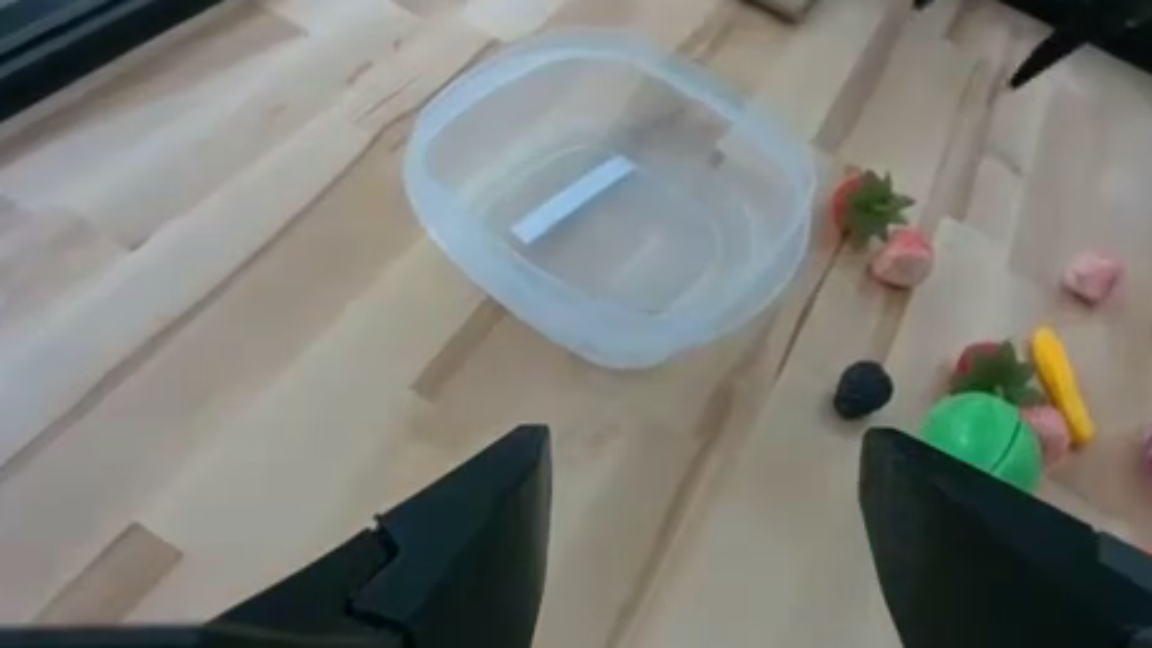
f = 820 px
Once the picture is rotated 180 degrees, which would have the smaller top-origin y pixel value, the dark berry or the strawberry seen at (865, 205)?
A: the strawberry
B: the dark berry
Answer: B
Sweeping upward from the bottom border of the picture, would the strawberry seen at (865, 205) be reached after the dark berry?
A: no
B: yes
Answer: B
